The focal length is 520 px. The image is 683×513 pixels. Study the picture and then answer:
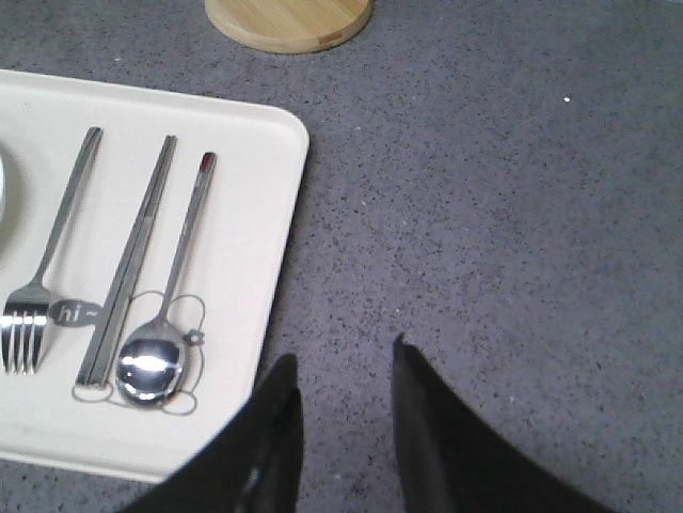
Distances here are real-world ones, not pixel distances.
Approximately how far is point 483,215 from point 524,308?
7.2 centimetres

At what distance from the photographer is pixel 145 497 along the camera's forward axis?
65 mm

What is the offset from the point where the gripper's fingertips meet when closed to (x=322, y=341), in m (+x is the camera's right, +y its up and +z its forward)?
(-0.012, -0.025, 0.193)

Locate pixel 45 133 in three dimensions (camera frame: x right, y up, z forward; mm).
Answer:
(-210, 80, 380)

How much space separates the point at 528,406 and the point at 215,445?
25.7 cm

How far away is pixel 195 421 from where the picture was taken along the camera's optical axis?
28.0 centimetres

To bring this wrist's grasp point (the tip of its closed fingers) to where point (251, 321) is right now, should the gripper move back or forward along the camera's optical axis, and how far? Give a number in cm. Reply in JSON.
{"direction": "forward", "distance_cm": 19.5}

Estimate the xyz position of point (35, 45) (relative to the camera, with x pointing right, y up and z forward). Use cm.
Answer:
(-24.6, 16.2, 43.2)

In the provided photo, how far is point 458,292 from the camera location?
332mm

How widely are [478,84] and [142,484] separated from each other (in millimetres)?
373

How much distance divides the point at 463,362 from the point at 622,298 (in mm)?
116

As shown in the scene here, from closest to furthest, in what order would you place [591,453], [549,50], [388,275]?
[591,453]
[388,275]
[549,50]

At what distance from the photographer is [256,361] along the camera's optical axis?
0.935 ft

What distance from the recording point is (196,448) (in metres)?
0.273

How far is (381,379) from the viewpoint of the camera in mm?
298

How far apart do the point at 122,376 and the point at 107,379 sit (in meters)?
0.011

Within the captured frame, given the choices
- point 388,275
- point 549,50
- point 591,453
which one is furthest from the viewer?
point 549,50

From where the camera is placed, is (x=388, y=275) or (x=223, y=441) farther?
(x=388, y=275)

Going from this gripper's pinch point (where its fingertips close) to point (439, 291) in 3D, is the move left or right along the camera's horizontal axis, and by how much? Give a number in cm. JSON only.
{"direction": "right", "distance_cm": 6.1}

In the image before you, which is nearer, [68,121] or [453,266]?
[453,266]

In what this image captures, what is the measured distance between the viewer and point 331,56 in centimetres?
44.7

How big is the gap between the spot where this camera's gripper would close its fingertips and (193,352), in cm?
20.5

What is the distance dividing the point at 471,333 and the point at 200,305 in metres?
0.164

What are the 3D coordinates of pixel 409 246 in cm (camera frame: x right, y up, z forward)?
(4.7, -0.1, 34.9)

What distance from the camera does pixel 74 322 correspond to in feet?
1.009

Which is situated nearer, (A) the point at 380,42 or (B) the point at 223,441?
(B) the point at 223,441

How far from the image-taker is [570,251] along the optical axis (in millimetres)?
353
